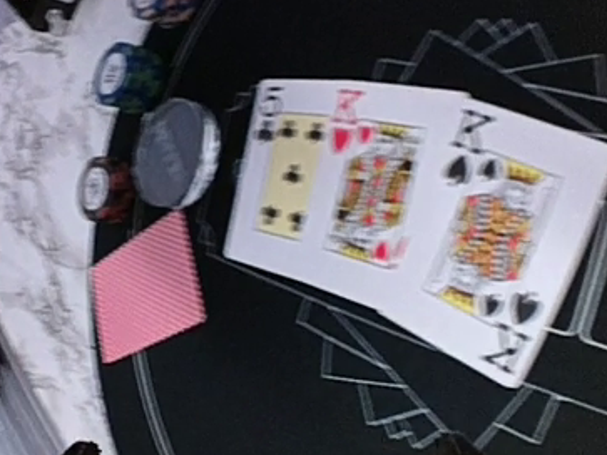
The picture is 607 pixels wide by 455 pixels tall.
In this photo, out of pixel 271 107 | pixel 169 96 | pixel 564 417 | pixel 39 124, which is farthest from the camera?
pixel 39 124

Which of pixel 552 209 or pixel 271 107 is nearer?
pixel 552 209

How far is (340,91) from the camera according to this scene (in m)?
0.244

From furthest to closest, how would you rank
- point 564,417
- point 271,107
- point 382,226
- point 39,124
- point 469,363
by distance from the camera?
1. point 39,124
2. point 271,107
3. point 382,226
4. point 469,363
5. point 564,417

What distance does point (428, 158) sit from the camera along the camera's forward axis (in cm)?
21.6

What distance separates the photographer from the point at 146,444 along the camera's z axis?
0.996ft

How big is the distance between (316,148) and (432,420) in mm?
123

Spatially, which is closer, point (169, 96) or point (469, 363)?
point (469, 363)

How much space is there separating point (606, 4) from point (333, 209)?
13.5 centimetres

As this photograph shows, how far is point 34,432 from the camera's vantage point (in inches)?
15.57

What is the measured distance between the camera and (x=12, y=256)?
0.442 meters

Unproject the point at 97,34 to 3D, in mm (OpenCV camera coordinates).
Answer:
(-152, -142, 393)

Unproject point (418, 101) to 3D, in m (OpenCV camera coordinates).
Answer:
(0.046, -0.049, 0.221)

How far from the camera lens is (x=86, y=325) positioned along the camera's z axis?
356mm

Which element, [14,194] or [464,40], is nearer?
[464,40]

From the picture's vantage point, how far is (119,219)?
0.335 metres

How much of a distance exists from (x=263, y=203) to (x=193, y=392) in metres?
0.104

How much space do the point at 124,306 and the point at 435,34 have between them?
22.9 cm

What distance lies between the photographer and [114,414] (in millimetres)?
326

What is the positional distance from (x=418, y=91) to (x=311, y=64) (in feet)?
0.192

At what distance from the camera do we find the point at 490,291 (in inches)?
7.70

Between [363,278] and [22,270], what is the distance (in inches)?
12.56

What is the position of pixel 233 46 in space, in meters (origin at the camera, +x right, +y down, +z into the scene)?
(-0.036, -0.095, 0.291)
